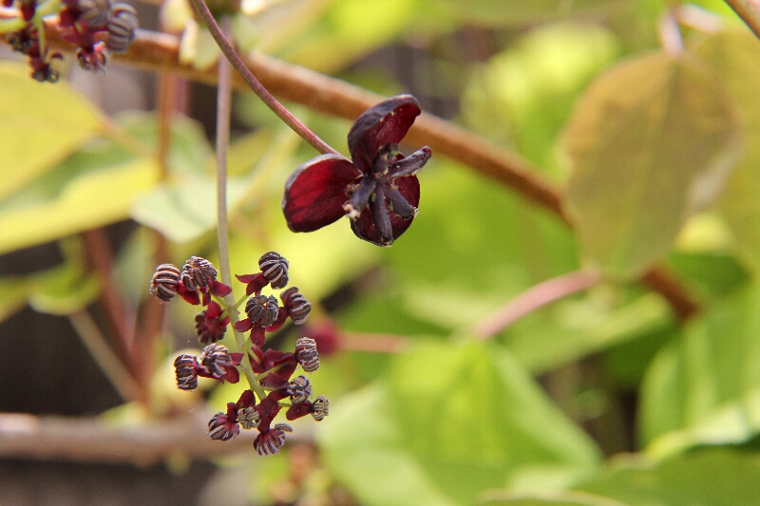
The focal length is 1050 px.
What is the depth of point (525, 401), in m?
0.20
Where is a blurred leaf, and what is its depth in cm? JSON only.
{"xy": [646, 158], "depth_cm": 18.7}
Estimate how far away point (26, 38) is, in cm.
12.5
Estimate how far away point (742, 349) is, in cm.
19.3
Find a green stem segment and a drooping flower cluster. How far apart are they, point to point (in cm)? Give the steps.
Green stem segment: at (222, 205), depth ~ 12.5 cm
Drooping flower cluster: at (258, 360), depth ~ 12.8 cm
Gap across the image ~ 1.9 cm
Depth gap = 12.8 - 12.5 = 0.3 cm
Distance = sqrt(gap across the image**2 + depth gap**2) = sqrt(1.9**2 + 0.3**2) = 1.9 cm
